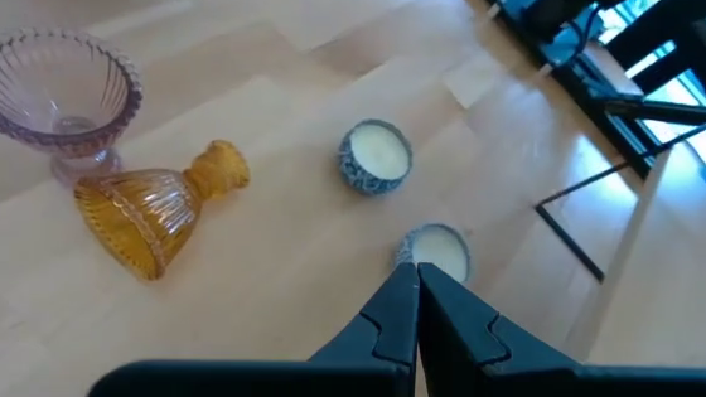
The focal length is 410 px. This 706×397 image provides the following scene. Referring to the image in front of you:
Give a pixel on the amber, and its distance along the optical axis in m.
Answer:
[159, 206], 0.240 m

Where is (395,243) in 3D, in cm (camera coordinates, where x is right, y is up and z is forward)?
(3.7, -3.9, 35.1)

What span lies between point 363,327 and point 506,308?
343 mm

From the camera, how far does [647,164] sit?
0.533m

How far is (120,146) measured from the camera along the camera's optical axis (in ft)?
0.972

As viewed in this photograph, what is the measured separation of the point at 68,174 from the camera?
0.886ft

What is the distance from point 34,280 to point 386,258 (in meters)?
0.235

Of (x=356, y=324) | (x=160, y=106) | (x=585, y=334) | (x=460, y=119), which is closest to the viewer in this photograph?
(x=356, y=324)

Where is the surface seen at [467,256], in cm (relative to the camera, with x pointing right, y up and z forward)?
(9.6, -4.9, 33.7)

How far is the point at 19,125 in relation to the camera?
196 millimetres

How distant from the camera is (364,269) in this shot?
0.330 m

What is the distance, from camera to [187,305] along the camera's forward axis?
271 mm

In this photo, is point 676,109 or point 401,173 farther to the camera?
point 676,109

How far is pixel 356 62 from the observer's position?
417mm

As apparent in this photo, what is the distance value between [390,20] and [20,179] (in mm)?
370

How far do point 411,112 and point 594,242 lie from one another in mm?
263

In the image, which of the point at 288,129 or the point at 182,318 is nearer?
the point at 182,318

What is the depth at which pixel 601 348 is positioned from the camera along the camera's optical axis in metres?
0.201
